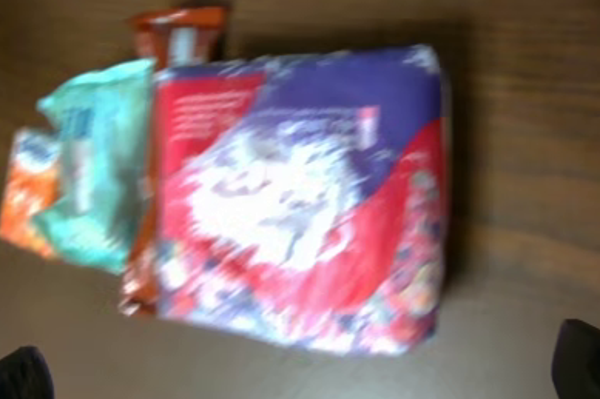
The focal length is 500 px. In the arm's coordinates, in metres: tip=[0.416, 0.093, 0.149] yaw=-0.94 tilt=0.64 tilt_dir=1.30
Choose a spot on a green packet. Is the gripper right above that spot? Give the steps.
Green packet: at (97, 107)
Going straight down, the gripper lands at: (402, 302)
Offset right in the image: about -0.168 m
Offset up in the image: about 0.092 m
Image right, in the arm's axes = (cos(yaw), sin(yaw)) = (cos(-0.94), sin(-0.94)) = (0.590, -0.808)
Image up, in the arm's axes = (-sin(yaw), cos(yaw)) = (0.808, 0.590)
Move = offset right * image right + offset up * image up = -0.168 * (0.590, -0.808) + 0.092 * (0.808, 0.590) = (-0.025, 0.190) m
Goal = tip + move = (0.416, 0.093) + (-0.025, 0.190) = (0.391, 0.283) m
Distance to move = sqrt((-0.025)^2 + 0.190^2) = 0.192 m
Lined up (within 0.02 m)? 0.192 >= 0.02, so no
